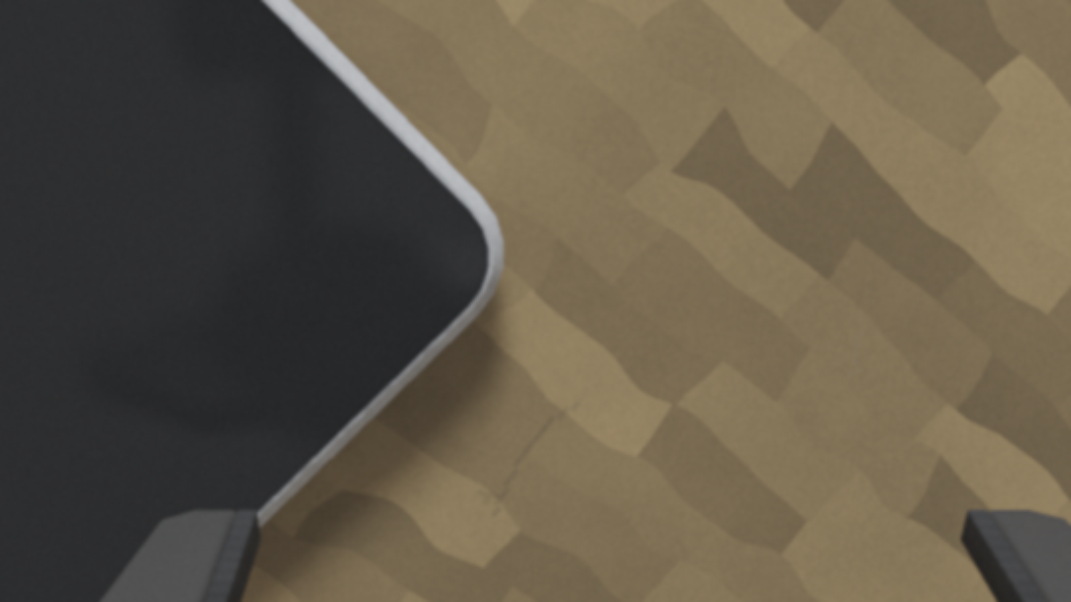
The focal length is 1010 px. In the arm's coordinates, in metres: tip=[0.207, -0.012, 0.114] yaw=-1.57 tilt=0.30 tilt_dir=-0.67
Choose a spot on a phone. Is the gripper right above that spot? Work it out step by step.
Phone: at (22, 282)
Going straight down, the gripper lands at: (544, 413)
Offset right in the image ≈ -0.060 m
Offset up in the image ≈ 0.023 m
Image right, in the arm's axes = (cos(yaw), sin(yaw)) = (cos(-1.57), sin(-1.57)) = (0.001, -1.000)
Image up, in the arm's axes = (-sin(yaw), cos(yaw)) = (1.000, 0.001)
Move = offset right × image right + offset up × image up = -0.060 × (0.001, -1.000) + 0.023 × (1.000, 0.001) = (0.023, 0.060) m
Goal = tip + move = (0.207, -0.012) + (0.023, 0.060) = (0.230, 0.048) m
Length of the move = √(0.023² + 0.060²) = 0.064 m
Lined up (within 0.02 m)? 0.064 ≥ 0.02, so no
